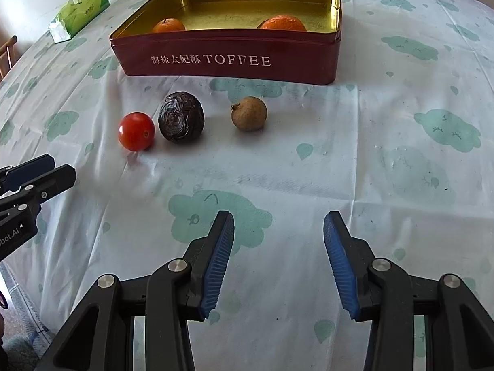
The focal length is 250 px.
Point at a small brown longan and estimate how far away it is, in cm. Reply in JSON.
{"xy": [249, 113], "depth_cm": 17.0}
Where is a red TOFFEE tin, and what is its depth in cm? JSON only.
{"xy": [231, 65], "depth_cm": 20.9}
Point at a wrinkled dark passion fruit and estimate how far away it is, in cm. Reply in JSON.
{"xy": [181, 117], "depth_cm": 16.8}
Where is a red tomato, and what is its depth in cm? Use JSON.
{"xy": [136, 131], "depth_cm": 16.4}
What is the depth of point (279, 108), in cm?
19.6
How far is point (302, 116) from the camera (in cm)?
19.1
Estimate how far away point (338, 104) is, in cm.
19.6
